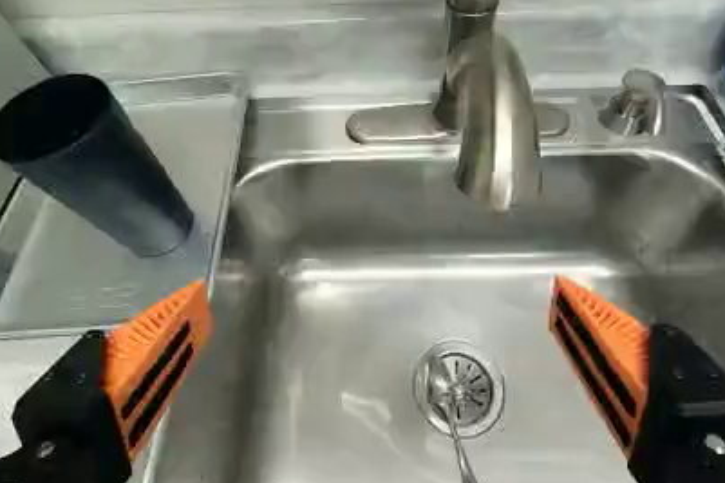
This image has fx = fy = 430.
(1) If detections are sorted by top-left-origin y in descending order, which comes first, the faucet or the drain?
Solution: the drain
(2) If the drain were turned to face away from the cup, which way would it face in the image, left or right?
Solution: right
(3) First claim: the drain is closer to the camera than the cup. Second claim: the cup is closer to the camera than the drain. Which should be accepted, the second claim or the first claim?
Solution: the second claim
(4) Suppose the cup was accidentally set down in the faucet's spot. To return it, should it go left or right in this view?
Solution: left
